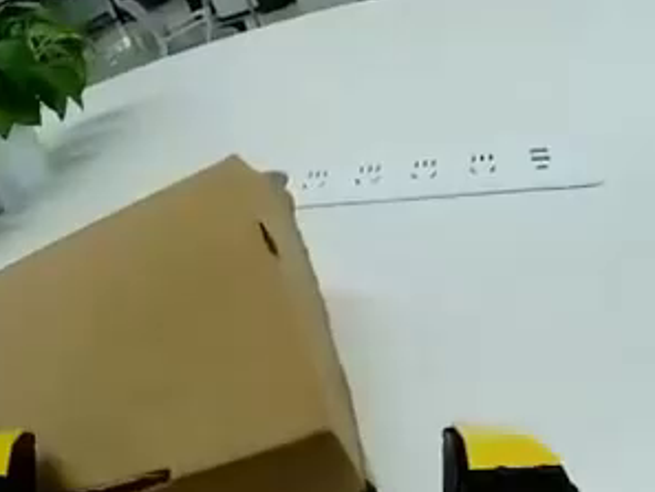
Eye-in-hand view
Query: Tell me how far into the scene the surface at [232, 107] sits, measured from the camera. Tell me briefly.
Result: Looks like 0.547 m.
Query: Find which of the surface at [12, 457] and the surface at [444, 318] lies farther from the camera. Answer in a sentence.
Result: The surface at [444, 318] is the farther one.
Query: Is the gap between the camera and the surface at [433, 60] smaller than 0.2 m?
Result: Nope.
Query: Find the depth of the surface at [226, 378]. Tell me briefly.
Result: Somewhere near 0.113 m.
Query: What's the distance from my viewpoint to the surface at [545, 312]? Tell me briefly.
Result: Around 0.211 m.
Query: How far does the surface at [369, 25] lie from the point of view of this shot? Tell me briefly.
Result: Roughly 0.651 m from the viewpoint.
Query: How long would a straight line from the surface at [444, 318] to the surface at [12, 457] be? Tell me briefly.
Result: Roughly 0.196 m.
